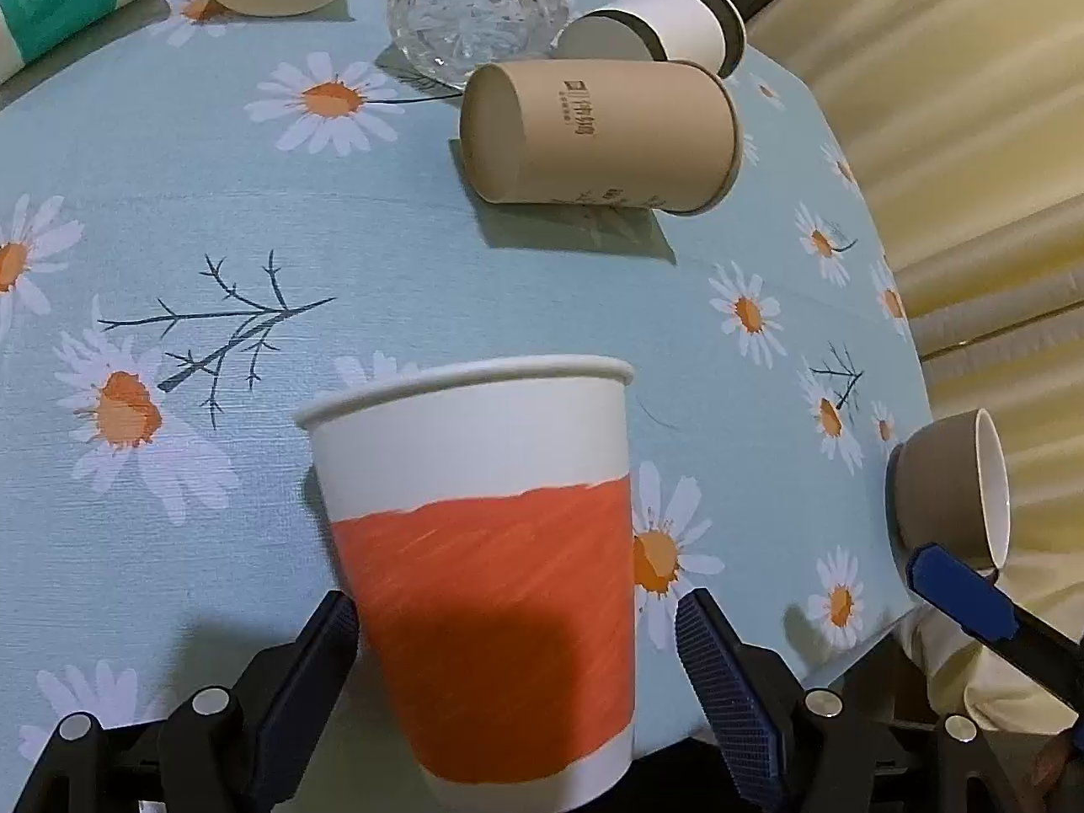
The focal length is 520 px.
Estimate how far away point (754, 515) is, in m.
0.202
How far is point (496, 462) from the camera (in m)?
0.084
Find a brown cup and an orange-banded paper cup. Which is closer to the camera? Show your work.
Brown cup: pixel (548, 131), depth ≈ 13.1 cm
Orange-banded paper cup: pixel (477, 484), depth ≈ 8.4 cm
Compare the depths: 8.4 < 13.1
Closer to the camera: orange-banded paper cup
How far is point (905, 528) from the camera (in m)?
0.250
